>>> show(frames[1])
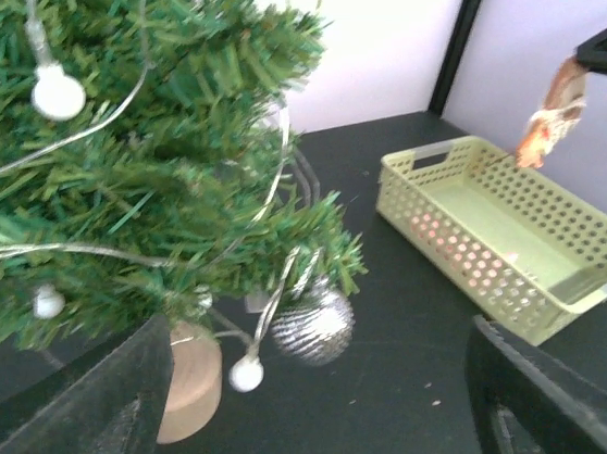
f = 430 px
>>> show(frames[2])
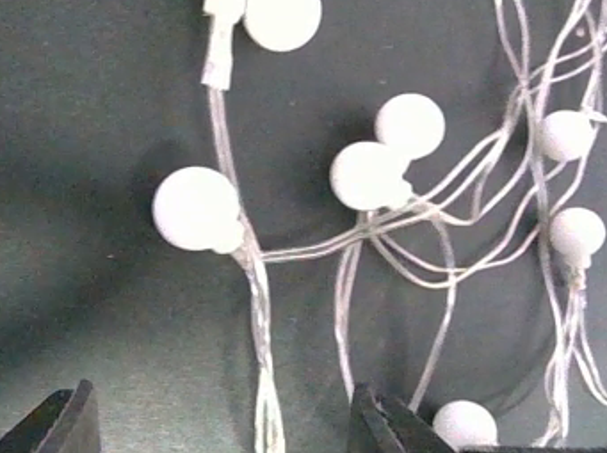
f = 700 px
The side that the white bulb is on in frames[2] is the right.
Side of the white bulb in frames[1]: left.
